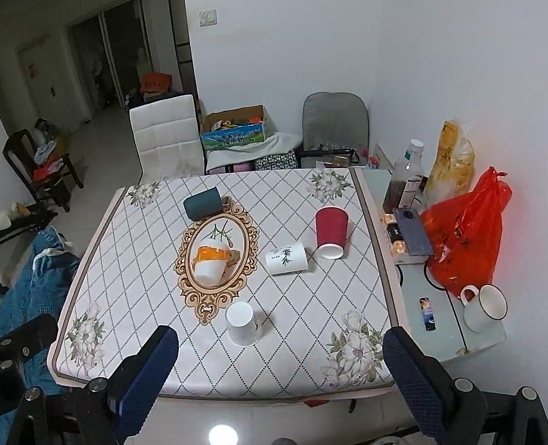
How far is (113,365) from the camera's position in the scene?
0.463m

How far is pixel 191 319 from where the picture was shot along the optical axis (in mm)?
553

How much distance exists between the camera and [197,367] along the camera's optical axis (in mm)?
472

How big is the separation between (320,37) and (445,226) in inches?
47.10

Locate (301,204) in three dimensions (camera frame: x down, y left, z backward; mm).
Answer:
(-55, -84, -806)

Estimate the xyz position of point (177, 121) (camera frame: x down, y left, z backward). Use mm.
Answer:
(-590, 549, -1379)

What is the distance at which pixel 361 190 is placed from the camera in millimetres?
849

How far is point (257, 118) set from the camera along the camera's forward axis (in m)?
1.476

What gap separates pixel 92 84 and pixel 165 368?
5.664 m

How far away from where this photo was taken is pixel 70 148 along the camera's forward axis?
312.7cm

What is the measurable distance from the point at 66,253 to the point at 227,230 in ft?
3.110

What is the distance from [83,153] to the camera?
289.7cm

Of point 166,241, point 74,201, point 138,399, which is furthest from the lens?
point 74,201

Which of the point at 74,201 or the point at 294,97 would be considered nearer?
the point at 294,97

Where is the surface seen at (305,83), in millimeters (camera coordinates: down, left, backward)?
(-810, -173, -1385)

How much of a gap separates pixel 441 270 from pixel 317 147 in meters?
1.152

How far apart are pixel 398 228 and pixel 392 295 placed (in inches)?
7.15

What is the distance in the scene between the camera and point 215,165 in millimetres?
1445

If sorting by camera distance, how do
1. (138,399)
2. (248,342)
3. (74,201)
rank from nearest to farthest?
(138,399), (248,342), (74,201)

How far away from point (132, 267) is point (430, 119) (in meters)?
1.108

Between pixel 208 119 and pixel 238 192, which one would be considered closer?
pixel 238 192

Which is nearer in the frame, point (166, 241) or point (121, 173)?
point (166, 241)

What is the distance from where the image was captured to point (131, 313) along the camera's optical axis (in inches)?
22.09
